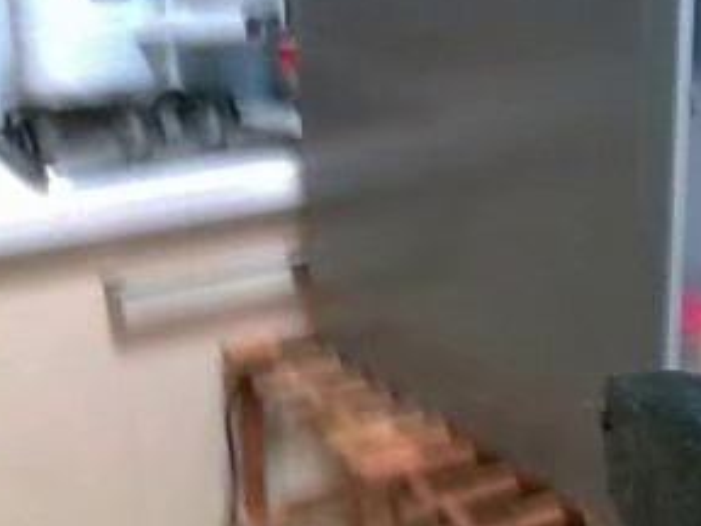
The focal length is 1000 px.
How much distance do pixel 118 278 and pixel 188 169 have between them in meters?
0.132

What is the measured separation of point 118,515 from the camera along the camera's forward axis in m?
0.954

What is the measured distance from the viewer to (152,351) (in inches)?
36.53

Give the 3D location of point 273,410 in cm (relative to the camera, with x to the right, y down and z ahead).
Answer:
(-7.5, 14.2, 94.4)

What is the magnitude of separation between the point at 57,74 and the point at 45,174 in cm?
25.1

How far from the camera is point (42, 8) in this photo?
112.7cm

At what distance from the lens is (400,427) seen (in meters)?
0.788

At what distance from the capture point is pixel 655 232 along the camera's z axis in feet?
1.819

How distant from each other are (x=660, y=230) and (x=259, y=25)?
2.065 ft

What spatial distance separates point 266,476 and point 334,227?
0.265 m

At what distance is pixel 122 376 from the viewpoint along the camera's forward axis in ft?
3.020

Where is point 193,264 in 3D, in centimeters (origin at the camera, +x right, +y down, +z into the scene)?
(-14.9, 0.2, 92.6)

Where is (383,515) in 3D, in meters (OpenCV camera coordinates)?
(0.022, 0.181, 0.711)

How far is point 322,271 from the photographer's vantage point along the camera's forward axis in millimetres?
912

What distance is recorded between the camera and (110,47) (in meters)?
1.144

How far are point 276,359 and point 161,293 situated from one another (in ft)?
0.414

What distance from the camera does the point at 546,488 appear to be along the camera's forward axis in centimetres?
66.3

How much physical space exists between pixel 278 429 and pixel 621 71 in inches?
21.00
